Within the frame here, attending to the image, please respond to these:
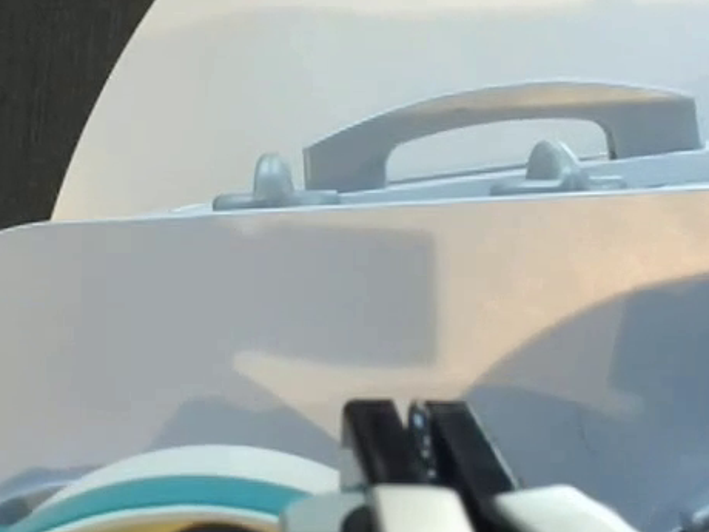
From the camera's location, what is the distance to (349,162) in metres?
0.37

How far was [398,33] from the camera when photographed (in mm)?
697

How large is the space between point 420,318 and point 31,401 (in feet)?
0.30

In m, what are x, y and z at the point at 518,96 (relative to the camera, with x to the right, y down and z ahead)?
(0.051, -0.053, 0.372)

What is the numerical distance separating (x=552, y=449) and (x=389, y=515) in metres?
0.15

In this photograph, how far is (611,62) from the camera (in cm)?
70.2

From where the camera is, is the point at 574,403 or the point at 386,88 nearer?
the point at 574,403

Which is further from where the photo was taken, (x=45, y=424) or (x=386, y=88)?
(x=386, y=88)

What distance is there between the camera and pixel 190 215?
25.7 centimetres

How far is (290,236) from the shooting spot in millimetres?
257

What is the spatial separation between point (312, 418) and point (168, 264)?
0.05m

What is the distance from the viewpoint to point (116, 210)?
0.70m

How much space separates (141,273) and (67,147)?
3.892 ft

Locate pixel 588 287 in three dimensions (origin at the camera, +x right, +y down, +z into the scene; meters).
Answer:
(0.051, 0.005, 0.260)

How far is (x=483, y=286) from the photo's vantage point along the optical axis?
25.9 centimetres

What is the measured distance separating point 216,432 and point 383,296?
0.05 metres

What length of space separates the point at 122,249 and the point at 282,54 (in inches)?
18.01

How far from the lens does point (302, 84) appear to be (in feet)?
2.29

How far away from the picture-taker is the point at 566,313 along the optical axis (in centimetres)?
26.0

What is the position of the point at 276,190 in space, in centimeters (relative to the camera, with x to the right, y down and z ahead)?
(-2.0, -1.9, 29.1)
